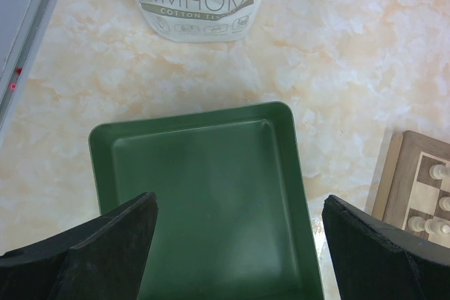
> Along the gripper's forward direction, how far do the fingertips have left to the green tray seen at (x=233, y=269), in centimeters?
About 3.3cm, forward only.
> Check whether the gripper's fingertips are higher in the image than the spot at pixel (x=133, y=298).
Yes.
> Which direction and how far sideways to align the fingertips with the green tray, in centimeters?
Roughly 0.4cm to the left for the green tray.
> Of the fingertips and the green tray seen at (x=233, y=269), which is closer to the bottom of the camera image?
The green tray seen at (x=233, y=269) is closer to the bottom edge than the fingertips.
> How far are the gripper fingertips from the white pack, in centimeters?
The gap is 19.9cm.
